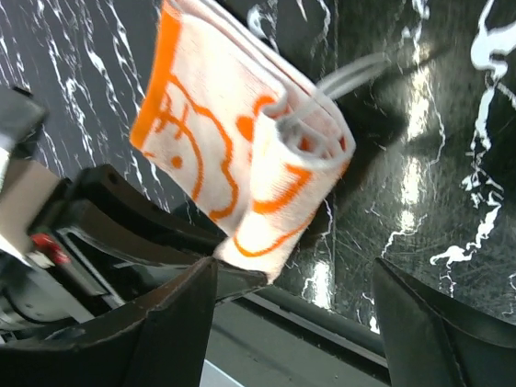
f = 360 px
distance from camera to the towel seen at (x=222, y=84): 227 millimeters
